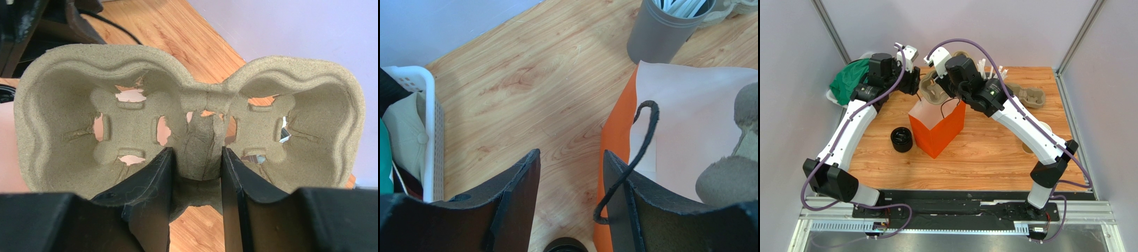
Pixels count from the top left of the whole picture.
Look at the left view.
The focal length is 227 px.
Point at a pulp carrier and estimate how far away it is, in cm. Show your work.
Location: (58, 110)
Opposite edges: (15, 121), (363, 125)
Size in pixels = sqrt((363 - 15)**2 + (125 - 121)**2) = 348 px
Actual size ~ 20.4 cm
Depth = focal length * actual size / size in pixels = 227 * 20.4 / 348 = 13.3 cm
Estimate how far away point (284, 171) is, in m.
0.17
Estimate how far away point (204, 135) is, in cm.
11.8
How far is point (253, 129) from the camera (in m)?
0.17
